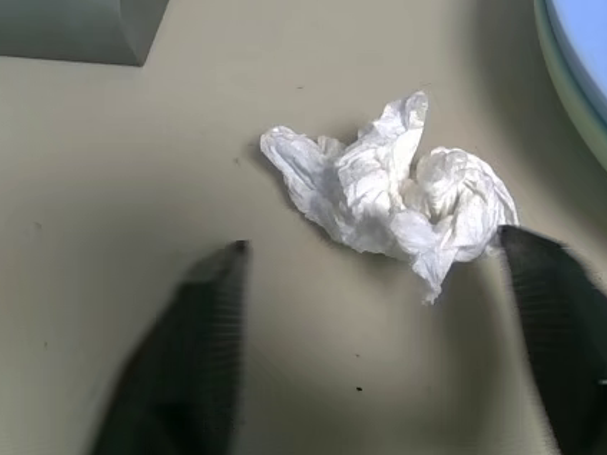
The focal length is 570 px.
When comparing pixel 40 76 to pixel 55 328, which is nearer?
pixel 55 328

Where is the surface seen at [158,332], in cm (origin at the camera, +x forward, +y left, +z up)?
(8.9, 2.3, -1.6)

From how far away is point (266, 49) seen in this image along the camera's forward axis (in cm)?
17.1

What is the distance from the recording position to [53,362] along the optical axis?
129 millimetres

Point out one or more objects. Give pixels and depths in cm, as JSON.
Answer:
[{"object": "wad", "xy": [390, 196], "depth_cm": 12.9}]

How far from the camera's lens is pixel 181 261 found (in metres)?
0.14

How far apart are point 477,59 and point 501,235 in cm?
6.7

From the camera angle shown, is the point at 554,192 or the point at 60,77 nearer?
the point at 554,192

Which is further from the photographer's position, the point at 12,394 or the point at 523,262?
the point at 12,394

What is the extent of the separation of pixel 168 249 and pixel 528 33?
12.2 cm

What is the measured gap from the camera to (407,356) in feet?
0.40

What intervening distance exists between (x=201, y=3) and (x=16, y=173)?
3.08 inches

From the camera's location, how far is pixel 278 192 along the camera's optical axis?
0.14 metres

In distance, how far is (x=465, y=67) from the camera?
16.1cm

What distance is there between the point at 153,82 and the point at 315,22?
53 mm

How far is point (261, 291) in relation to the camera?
0.433ft

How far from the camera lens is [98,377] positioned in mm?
127

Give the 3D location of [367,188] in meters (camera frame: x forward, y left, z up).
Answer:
(0.129, -0.015, 0.009)
